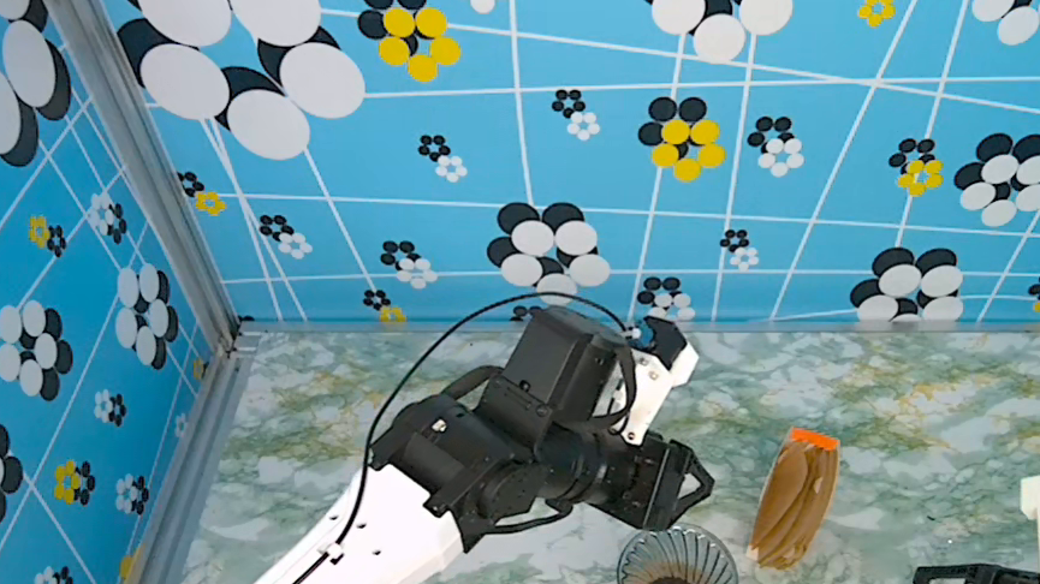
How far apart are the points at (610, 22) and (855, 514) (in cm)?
61.9
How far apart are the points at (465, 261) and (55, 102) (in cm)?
48.9
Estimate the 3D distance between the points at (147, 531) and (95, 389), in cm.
20.0
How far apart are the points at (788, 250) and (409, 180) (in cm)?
50.1
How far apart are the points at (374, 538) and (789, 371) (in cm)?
81.4
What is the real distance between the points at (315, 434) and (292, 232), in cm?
27.0
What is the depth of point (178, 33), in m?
0.95
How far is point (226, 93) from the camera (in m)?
1.00
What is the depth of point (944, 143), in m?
1.05
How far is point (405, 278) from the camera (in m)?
1.21
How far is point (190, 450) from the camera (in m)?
1.16
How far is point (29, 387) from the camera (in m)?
0.86
